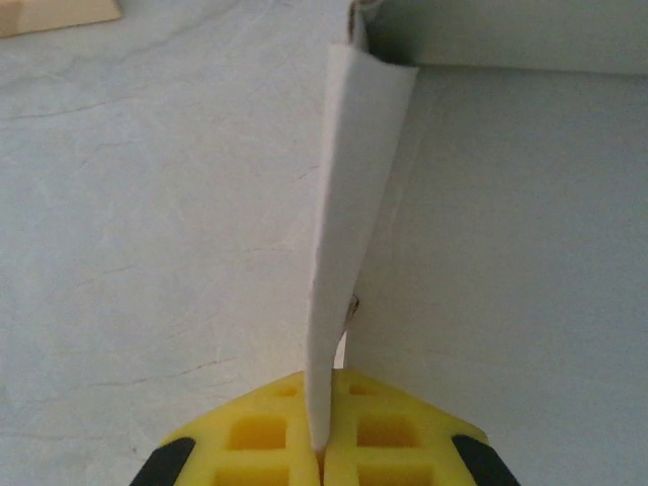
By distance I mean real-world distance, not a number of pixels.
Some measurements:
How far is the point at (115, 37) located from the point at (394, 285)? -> 5.0 in
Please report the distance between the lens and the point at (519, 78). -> 5.3 in
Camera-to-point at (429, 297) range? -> 5.0 in
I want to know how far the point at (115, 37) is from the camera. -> 5.3 in
